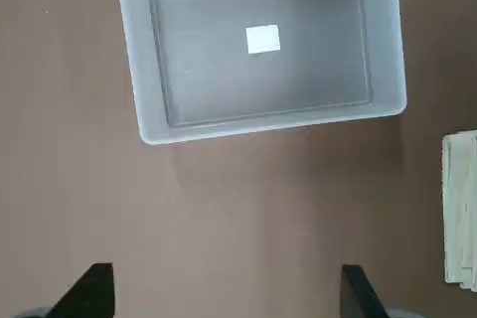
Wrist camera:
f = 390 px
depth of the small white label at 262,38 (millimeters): 553
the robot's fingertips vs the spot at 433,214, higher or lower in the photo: lower
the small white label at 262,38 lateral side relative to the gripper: right
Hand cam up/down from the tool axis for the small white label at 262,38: up
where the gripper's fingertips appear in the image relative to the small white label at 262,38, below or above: below
